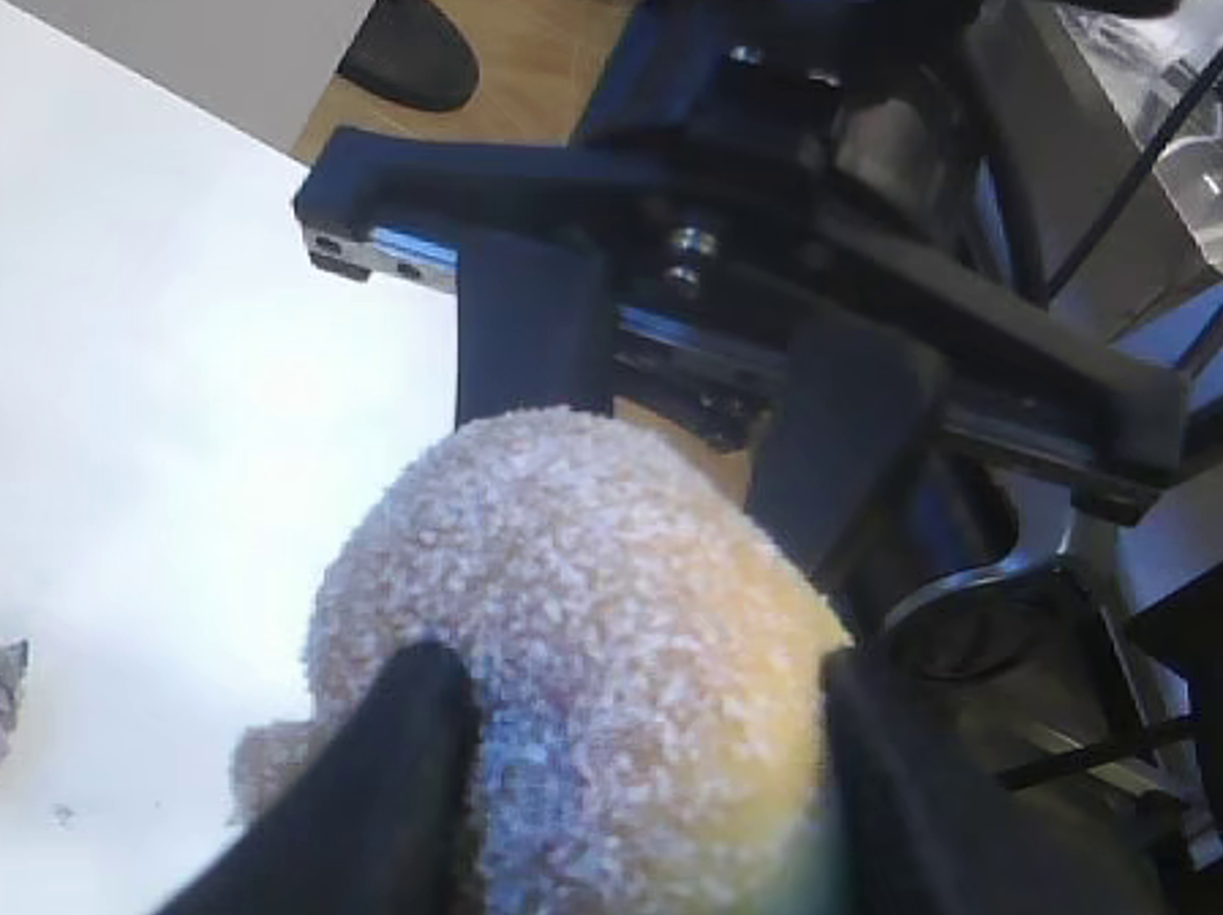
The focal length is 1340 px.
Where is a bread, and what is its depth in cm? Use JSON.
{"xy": [652, 908], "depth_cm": 8.6}
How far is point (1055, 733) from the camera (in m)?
2.018
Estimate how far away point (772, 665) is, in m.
0.098
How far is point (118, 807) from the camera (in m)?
0.405
